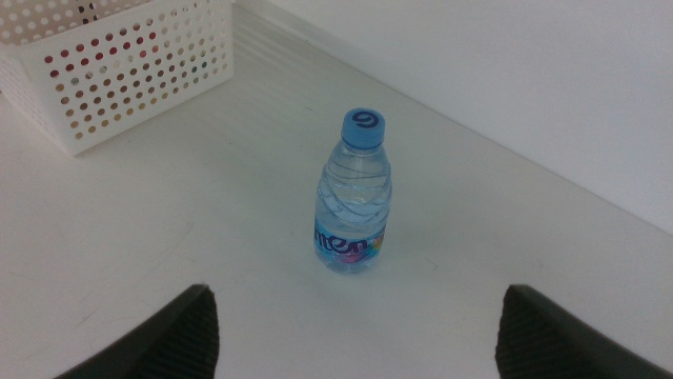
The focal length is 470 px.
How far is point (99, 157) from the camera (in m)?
0.535
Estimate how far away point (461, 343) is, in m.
0.409
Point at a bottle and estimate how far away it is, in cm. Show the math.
Location: (355, 190)
Edges: (318, 187), (391, 193)
Size in pixels = √((391 - 318)² + (193 - 187)²) = 73 px
Actual size ≈ 5.8 cm
Distance from the camera = focal length × actual size / size in pixels = 470 × 5.8 / 73 = 37.3 cm
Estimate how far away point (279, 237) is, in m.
0.476
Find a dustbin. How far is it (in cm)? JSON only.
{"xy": [116, 63], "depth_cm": 49.0}
